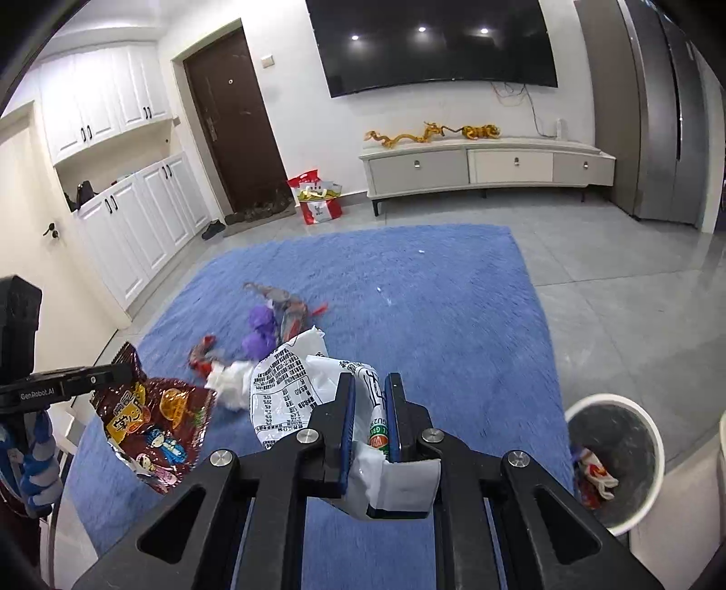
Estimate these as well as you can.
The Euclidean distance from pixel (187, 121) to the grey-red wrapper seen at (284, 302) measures 2.84 metres.
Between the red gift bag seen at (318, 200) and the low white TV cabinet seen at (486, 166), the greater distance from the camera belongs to the red gift bag.
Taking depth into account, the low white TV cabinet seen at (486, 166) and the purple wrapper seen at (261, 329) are 1.66 metres apart.
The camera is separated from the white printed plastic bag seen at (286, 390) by 0.13 metres.
